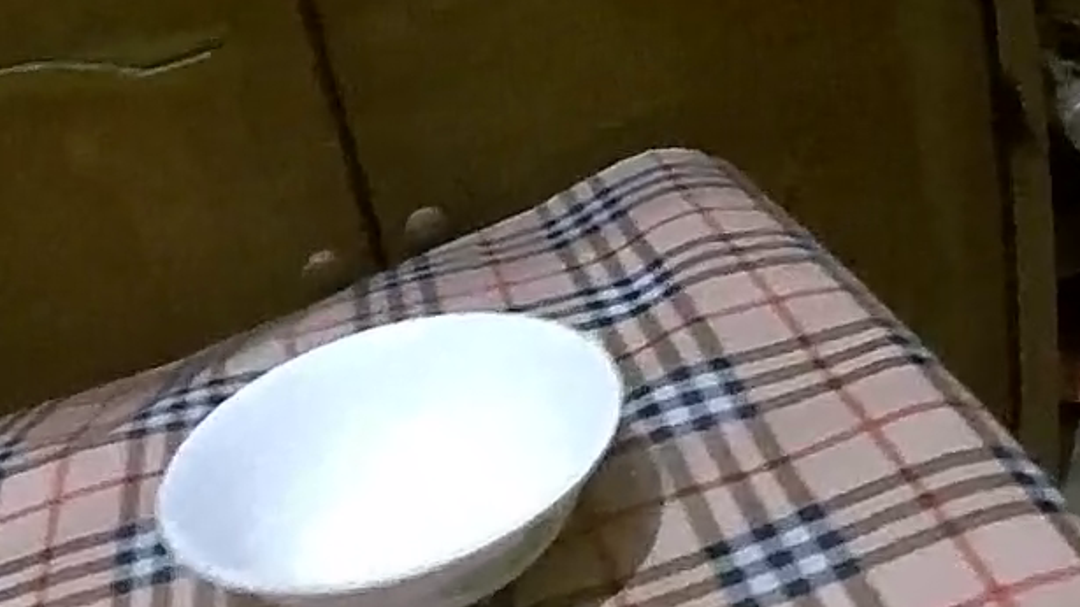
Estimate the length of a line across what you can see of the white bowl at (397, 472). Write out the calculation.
Actual size ≈ 14.3 cm
Edges: (179, 559), (620, 389)
Apparent size = sqrt((620 - 179)^2 + (559 - 389)^2) = 473 px
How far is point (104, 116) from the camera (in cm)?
67.1
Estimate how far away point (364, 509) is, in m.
0.45
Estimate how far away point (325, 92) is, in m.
0.67
